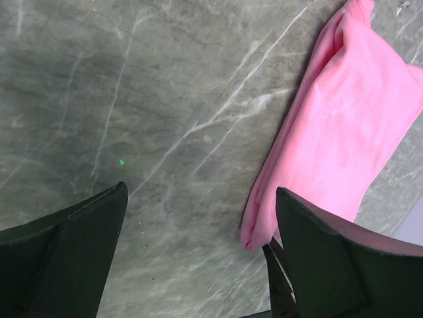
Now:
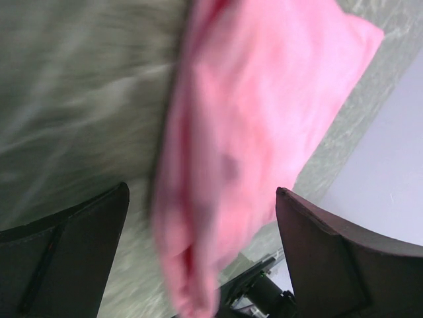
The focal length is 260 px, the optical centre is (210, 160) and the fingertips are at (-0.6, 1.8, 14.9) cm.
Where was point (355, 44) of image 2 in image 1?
[414, 83]
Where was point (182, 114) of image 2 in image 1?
[293, 114]
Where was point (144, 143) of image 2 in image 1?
[266, 137]
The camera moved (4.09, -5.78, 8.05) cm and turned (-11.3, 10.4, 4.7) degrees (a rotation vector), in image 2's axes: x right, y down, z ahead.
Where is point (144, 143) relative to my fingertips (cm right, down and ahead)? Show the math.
Same point in image 1: (266, 137)
Lens distortion: small
With the camera's turn undone = (266, 137) rotated by (11.3, -10.4, -4.7) degrees = (215, 82)
Disparity in x = 215 - 144 = 71 px
Pixels from centre = 215 - 210 = 5 px
Depth = (focal length · move right - pixels from centre · move ahead) / disparity = (260 · 4.09 - 5 · 8.05) / 71 = (1063.4 - 40.25) / 71 = 1023.15 / 71 = 14.4 cm
Right of the camera = (x - centre x) · depth / focal length = (144 - 210) · 14.4 / 260 = -3.7 cm
Down from the camera = (y - centre y) · depth / focal length = (143 - 160) · 14.4 / 260 = -0.9 cm
Offset = (right, down, depth) - fingertips = (-3.7, -0.9, 14.4) - (-0.6, 1.8, 14.9) = (-3.1, -2.7, -0.5) cm
Between the fingers? no
